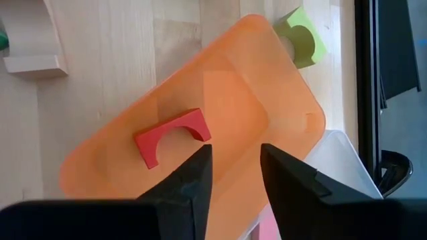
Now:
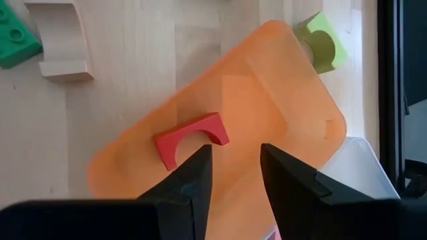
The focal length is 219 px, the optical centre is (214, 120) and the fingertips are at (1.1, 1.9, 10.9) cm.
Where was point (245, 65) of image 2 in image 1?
[225, 59]
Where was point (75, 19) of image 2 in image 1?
[45, 12]
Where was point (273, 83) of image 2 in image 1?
[254, 78]
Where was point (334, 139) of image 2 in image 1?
[314, 132]
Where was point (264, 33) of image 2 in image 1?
[243, 26]
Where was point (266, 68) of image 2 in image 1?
[247, 63]
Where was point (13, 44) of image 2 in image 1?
out of view
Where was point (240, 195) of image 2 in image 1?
[224, 191]
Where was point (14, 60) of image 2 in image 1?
out of view
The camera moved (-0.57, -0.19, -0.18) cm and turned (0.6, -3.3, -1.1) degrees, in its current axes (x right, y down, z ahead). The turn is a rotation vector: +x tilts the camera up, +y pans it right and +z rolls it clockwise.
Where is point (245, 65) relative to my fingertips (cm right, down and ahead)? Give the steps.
In image 1: (225, 59)
Lens distortion: small
Without the rotation = (225, 59) rotated by (-0.6, 3.3, 1.1) degrees = (239, 62)
Parallax in x = 239 − 245 = -6 px, too small to triangulate
Depth by eye ≈ 23.7 cm
Right of the camera = (x − centre x) × depth ÷ focal length = (245 − 214) × 23.7 ÷ 219 = 3.4 cm
Down from the camera = (y − centre y) × depth ÷ focal length = (65 − 120) × 23.7 ÷ 219 = -6.0 cm
Offset = (right, down, depth) − fingertips = (3.4, -6.0, 23.7) − (1.1, 1.9, 10.9) = (2.3, -7.9, 12.8) cm
Between the fingers? no
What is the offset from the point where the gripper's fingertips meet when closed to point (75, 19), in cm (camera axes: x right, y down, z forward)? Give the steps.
In image 1: (45, 12)
Lens distortion: small
Without the rotation = (45, 12) rotated by (-0.6, 3.3, 1.1) degrees = (67, 16)
Parallax in x = 67 − 75 = -8 px, too small to triangulate
Depth by eye ≈ 16.9 cm
Right of the camera ≈ -10.9 cm
Down from the camera ≈ -7.9 cm
Offset = (right, down, depth) − fingertips = (-10.9, -7.9, 16.9) − (1.1, 1.9, 10.9) = (-12.0, -9.8, 6.0) cm
Between the fingers? no
